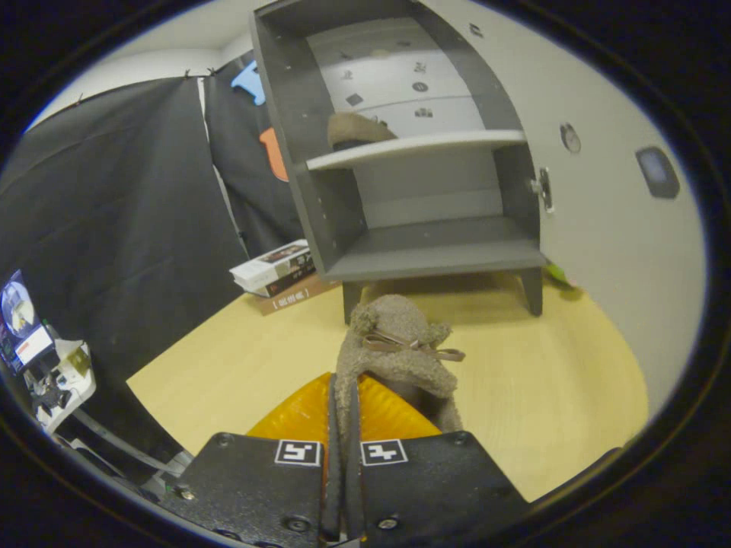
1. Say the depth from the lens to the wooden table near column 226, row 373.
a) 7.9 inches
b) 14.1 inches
b) 14.1 inches
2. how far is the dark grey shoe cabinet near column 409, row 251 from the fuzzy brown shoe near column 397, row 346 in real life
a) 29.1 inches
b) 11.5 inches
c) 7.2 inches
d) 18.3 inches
b) 11.5 inches
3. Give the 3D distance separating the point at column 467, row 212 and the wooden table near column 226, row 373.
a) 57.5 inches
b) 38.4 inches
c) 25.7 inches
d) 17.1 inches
c) 25.7 inches
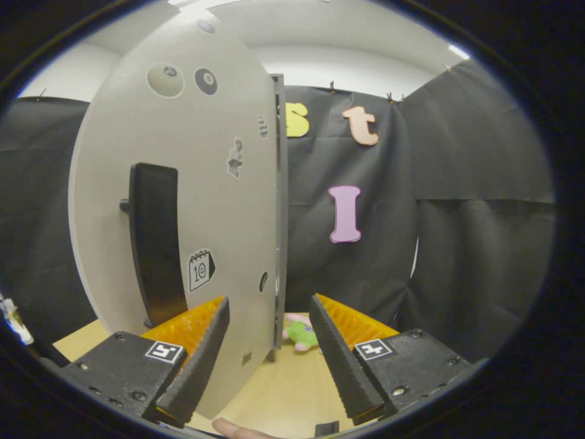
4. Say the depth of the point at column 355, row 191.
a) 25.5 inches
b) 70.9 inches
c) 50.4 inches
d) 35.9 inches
d) 35.9 inches
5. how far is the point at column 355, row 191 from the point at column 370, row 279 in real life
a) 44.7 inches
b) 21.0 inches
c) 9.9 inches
b) 21.0 inches
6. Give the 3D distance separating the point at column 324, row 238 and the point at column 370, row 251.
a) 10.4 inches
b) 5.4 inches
a) 10.4 inches
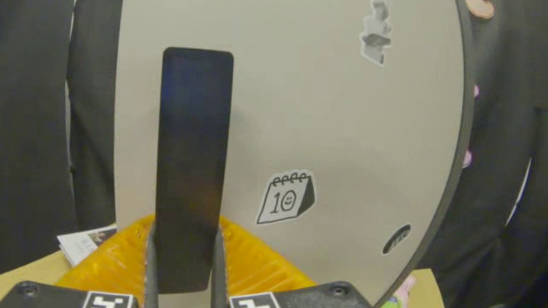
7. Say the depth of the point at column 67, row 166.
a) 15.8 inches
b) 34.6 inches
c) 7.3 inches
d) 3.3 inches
b) 34.6 inches
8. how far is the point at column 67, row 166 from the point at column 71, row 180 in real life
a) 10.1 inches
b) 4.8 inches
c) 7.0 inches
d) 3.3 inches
d) 3.3 inches
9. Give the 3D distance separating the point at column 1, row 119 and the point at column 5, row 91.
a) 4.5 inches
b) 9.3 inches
a) 4.5 inches
